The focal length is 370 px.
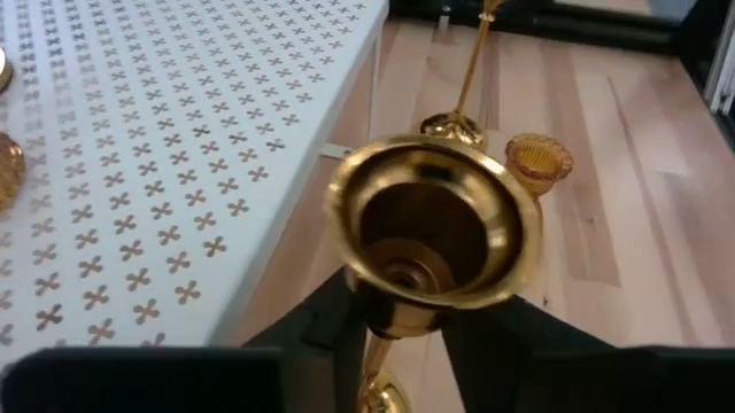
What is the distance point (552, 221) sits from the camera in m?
0.324

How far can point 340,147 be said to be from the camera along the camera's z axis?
1.220ft

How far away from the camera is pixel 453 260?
9.1 centimetres

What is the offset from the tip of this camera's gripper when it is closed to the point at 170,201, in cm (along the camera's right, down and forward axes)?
(-8.2, -2.2, 2.3)

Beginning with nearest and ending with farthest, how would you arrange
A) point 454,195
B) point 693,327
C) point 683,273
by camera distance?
point 454,195 < point 693,327 < point 683,273

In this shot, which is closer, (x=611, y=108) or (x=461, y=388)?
(x=461, y=388)

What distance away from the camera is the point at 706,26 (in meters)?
0.480

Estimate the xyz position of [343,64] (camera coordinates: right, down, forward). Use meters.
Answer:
(-0.014, -0.077, 0.196)

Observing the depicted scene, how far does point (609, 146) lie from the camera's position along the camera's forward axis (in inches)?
15.54

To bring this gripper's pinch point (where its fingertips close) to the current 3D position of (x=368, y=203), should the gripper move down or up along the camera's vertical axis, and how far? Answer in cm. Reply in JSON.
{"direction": "up", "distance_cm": 2.1}

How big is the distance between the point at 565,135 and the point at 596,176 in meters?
0.063

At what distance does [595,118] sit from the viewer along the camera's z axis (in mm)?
426

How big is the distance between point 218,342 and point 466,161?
8.6 centimetres

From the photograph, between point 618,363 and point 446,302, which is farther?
point 446,302

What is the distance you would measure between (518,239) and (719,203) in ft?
1.327

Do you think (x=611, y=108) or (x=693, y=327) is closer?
(x=693, y=327)

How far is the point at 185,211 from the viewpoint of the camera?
13.1 centimetres

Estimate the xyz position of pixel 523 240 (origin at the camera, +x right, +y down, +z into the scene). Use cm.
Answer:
(3.1, 0.6, 7.4)

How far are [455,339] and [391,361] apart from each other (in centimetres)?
16.8

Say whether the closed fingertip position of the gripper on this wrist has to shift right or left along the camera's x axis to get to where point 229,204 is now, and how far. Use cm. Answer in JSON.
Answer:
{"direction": "left", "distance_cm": 6.1}

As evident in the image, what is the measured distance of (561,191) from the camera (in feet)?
1.144

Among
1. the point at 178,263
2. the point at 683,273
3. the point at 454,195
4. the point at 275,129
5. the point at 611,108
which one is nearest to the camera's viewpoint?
the point at 454,195

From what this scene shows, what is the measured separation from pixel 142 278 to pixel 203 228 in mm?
24

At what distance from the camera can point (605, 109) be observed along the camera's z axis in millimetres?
438

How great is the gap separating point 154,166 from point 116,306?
5.9cm

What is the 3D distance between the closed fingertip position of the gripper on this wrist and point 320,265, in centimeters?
18.5

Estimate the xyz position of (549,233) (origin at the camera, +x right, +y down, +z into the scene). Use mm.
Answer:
(153, 20, 316)
